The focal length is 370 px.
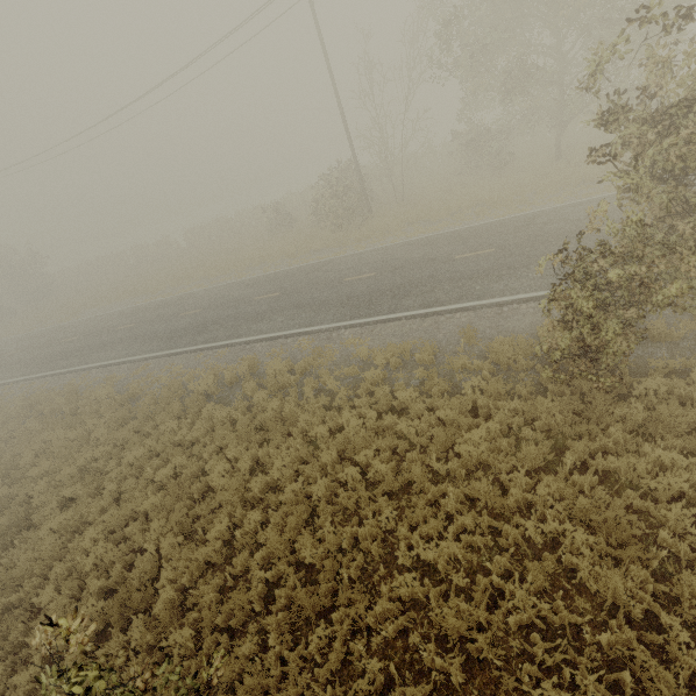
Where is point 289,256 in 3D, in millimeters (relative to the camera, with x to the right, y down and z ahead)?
(-3690, -5765, 23596)

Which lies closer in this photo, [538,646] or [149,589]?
[538,646]

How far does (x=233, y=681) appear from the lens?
20.0 ft

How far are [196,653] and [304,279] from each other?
15.1 meters

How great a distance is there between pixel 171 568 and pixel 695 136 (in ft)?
40.3

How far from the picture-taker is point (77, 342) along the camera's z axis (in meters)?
23.0

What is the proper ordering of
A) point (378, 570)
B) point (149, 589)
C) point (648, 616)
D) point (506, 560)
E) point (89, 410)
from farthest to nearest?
point (89, 410)
point (149, 589)
point (378, 570)
point (506, 560)
point (648, 616)

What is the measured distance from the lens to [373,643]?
18.9 ft

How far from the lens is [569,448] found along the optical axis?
24.2ft

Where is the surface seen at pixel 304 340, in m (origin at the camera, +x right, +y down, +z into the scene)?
(-1.64, -0.29, 14.15)

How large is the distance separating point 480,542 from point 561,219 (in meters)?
13.4

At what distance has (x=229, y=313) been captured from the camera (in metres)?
18.5

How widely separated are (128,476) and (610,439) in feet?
40.6

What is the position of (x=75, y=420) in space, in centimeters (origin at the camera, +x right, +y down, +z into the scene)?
(-1042, 278, 1442)

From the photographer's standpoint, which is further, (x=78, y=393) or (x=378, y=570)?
(x=78, y=393)

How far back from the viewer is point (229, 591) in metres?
7.38

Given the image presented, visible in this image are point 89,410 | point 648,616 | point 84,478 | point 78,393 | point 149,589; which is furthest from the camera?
point 78,393

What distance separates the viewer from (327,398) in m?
10.7

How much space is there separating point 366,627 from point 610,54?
10412mm

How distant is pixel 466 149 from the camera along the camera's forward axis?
24.0 metres

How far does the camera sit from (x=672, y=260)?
259 inches

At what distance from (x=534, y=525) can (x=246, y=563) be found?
5.52m

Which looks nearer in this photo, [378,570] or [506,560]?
[506,560]
